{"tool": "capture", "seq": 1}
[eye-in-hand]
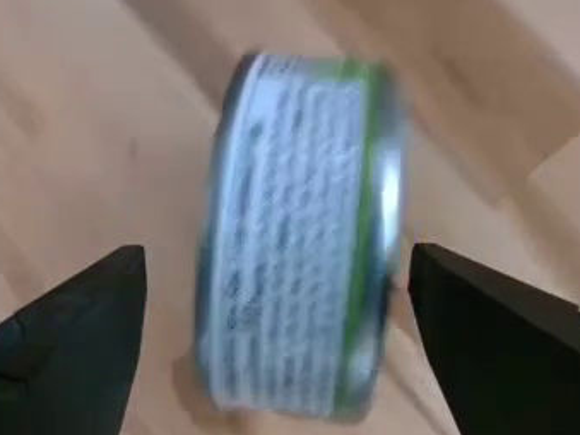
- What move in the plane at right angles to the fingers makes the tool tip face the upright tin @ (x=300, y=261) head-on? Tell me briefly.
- Shift it 0.0 inches right and 0.3 inches up.
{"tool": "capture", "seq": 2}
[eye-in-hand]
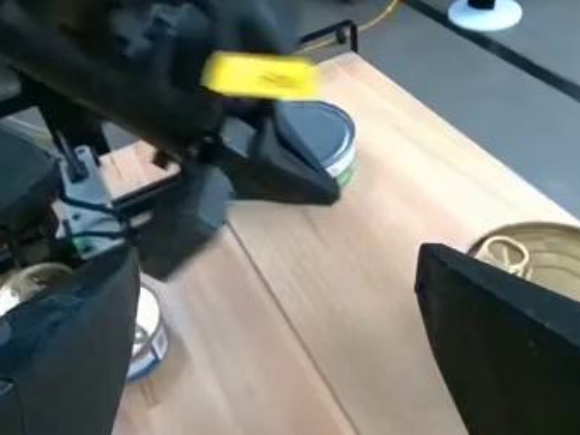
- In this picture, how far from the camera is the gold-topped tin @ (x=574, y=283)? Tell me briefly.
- Its depth is about 10.3 inches.
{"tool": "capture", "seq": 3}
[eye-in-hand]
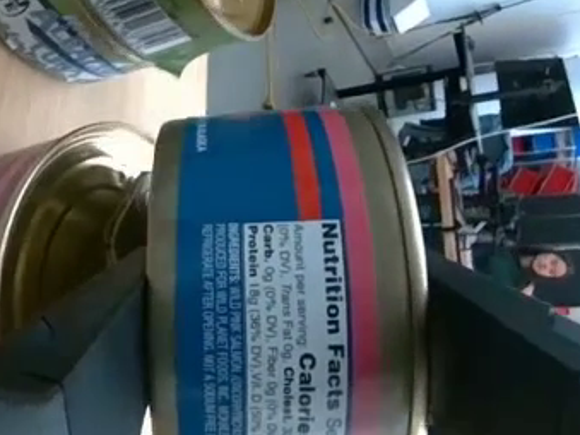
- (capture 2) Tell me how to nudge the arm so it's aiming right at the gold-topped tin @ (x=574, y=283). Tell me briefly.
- About 5.9 inches right and 3.4 inches down.
